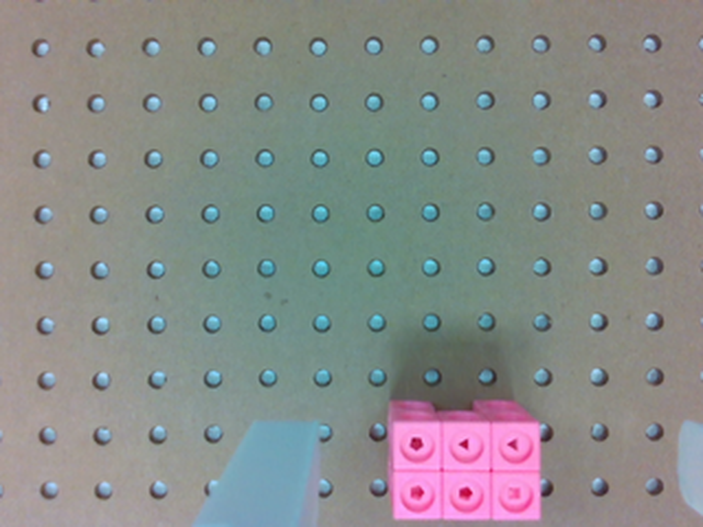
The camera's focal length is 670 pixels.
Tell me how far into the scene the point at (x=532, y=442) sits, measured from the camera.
Looks like 346 mm.

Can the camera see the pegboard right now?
Yes

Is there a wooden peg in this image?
No

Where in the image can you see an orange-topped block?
This photo doesn't show any orange-topped block.

